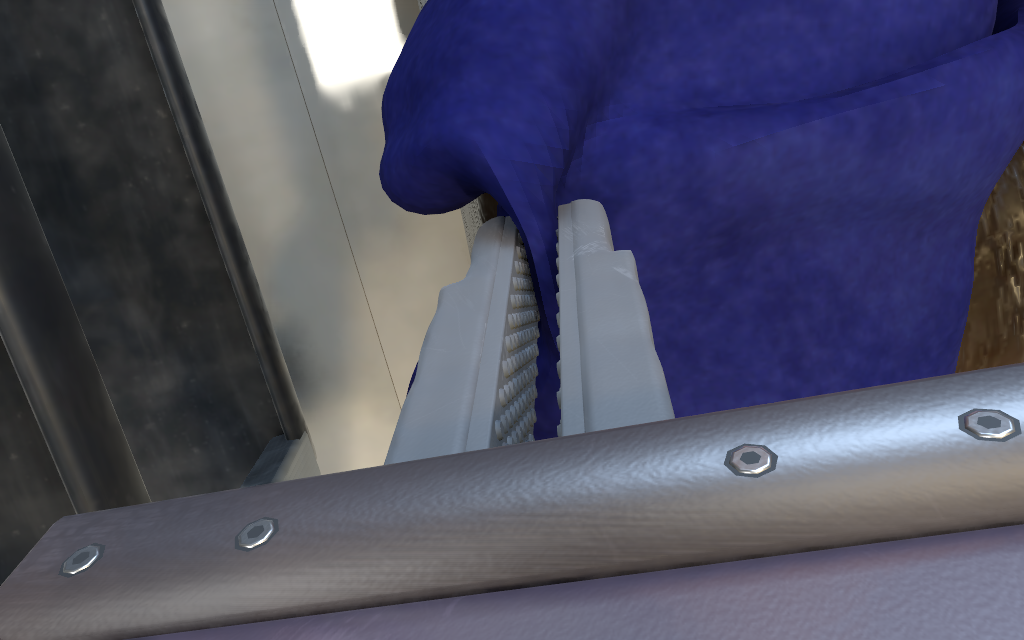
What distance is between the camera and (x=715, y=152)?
0.570 ft

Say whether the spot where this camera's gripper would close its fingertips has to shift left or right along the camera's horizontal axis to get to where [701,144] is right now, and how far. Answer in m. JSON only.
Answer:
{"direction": "right", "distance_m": 0.037}

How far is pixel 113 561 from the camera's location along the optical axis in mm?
76

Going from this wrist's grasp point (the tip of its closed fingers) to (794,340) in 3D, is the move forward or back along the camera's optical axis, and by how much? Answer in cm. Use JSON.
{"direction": "forward", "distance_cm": 2.2}

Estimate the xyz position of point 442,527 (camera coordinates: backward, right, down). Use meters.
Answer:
(-0.069, -0.007, 0.020)

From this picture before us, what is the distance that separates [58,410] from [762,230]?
11.63 inches

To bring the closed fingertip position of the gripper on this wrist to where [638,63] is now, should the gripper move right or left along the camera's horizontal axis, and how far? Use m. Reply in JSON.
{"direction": "right", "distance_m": 0.023}

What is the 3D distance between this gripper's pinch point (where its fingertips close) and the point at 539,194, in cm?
2.8

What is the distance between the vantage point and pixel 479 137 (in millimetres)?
158

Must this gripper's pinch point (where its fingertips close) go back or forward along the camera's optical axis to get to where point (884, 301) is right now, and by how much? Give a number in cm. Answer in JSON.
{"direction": "forward", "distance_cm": 2.8}

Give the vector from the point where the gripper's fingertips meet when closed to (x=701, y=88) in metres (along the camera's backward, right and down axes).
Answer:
(0.000, 0.040, -0.042)

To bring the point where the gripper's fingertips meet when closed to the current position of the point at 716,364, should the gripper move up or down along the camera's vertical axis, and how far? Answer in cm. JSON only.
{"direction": "down", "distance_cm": 3.1}

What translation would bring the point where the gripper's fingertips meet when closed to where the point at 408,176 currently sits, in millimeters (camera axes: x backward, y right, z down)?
(-1, -36, -20)

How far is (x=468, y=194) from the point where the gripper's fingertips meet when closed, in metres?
0.025

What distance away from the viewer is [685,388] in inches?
8.44

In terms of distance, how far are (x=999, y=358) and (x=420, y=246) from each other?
1.875ft

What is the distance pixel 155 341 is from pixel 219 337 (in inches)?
2.26

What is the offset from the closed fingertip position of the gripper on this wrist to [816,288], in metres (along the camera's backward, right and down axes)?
(-0.019, 0.077, 0.009)

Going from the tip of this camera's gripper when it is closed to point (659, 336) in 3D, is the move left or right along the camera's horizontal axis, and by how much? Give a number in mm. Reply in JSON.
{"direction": "right", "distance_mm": 33}

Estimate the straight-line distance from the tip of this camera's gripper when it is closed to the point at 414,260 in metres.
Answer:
0.658
